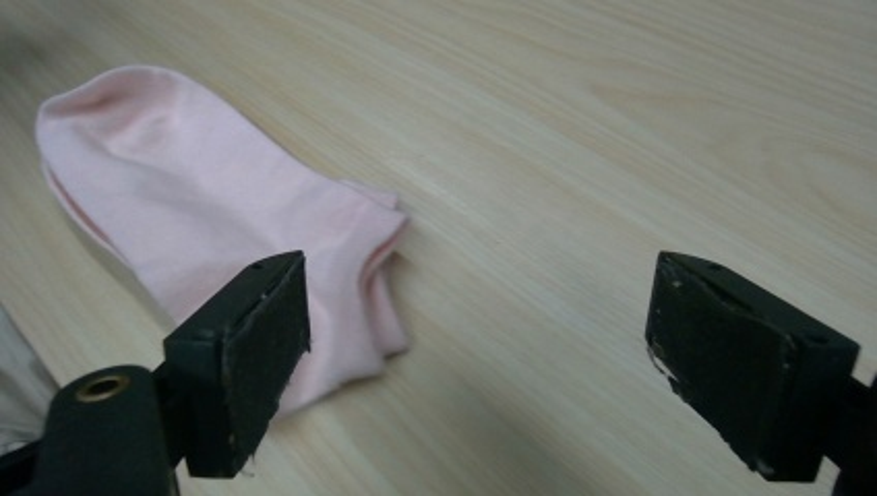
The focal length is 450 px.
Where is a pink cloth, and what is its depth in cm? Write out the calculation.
Position in the image: (174, 182)
Edge pixels: (158, 302), (286, 154)
Size in pixels = sqrt((286 - 158)^2 + (302 - 154)^2) = 196 px
True size: about 8.3 cm
Distance from the camera = focal length * true size / size in pixels = 450 * 8.3 / 196 = 19.1 cm
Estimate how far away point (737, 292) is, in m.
0.073
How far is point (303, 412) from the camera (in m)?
0.158
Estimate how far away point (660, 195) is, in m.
0.185
